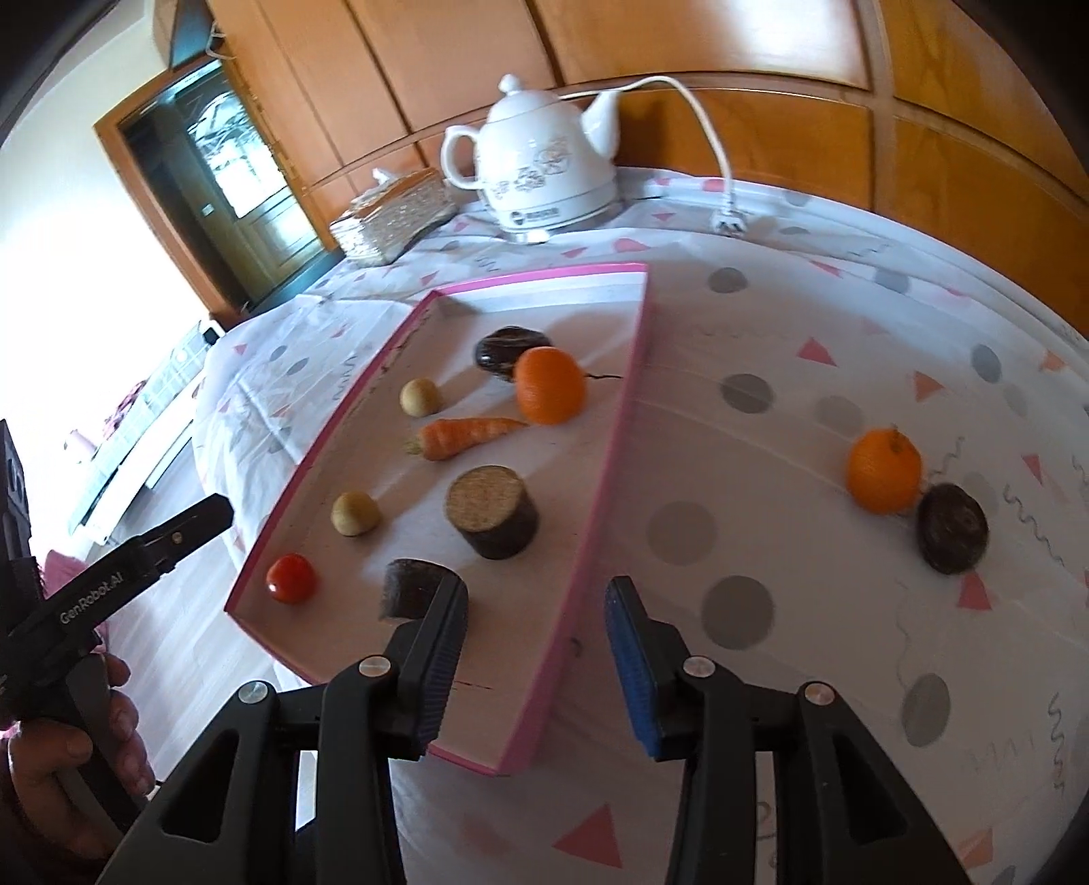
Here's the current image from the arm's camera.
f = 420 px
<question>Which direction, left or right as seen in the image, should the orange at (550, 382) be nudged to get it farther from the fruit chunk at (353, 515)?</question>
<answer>Right.</answer>
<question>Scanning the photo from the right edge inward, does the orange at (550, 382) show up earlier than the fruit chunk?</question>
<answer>Yes.</answer>
